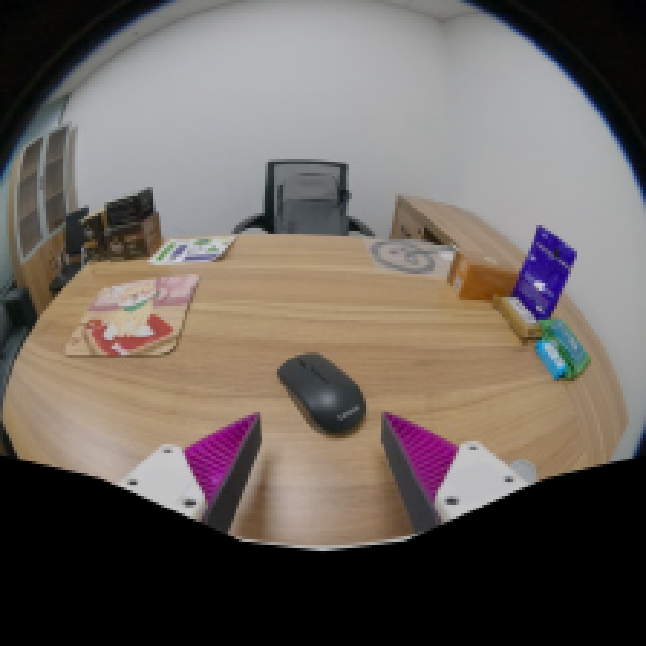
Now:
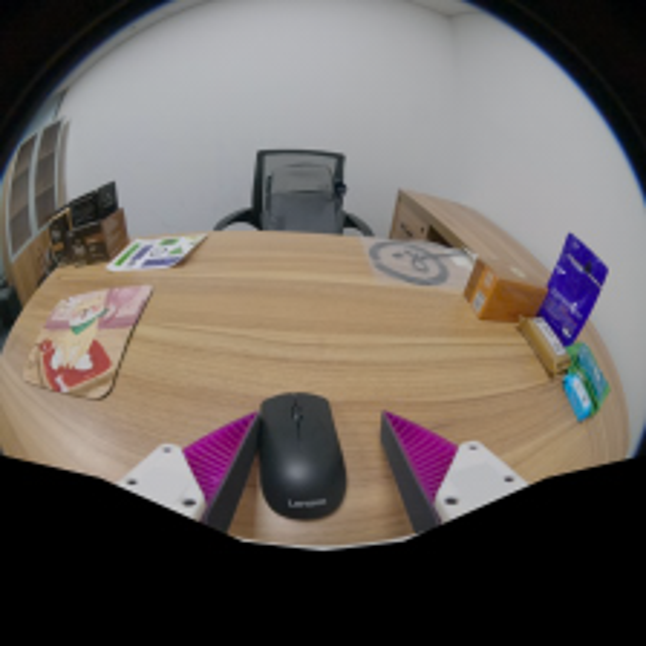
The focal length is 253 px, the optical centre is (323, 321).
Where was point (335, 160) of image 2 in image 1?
[339, 168]
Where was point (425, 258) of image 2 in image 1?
[416, 253]
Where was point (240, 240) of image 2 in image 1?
[266, 241]
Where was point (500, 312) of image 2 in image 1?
[475, 292]
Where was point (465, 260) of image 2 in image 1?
[450, 254]
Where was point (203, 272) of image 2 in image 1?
[240, 265]
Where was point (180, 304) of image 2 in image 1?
[226, 287]
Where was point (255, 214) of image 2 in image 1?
[267, 220]
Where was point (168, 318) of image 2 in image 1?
[219, 297]
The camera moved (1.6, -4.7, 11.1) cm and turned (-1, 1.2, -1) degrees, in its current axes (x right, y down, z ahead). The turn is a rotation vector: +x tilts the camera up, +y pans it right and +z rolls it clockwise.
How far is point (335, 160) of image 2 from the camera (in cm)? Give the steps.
Match in image 1: (339, 168)
Lens distortion: too large to triangulate
Depth ≈ 101.2 cm
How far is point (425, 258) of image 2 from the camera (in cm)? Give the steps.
Match in image 1: (416, 253)
Lens distortion: too large to triangulate
Depth ≈ 46.8 cm
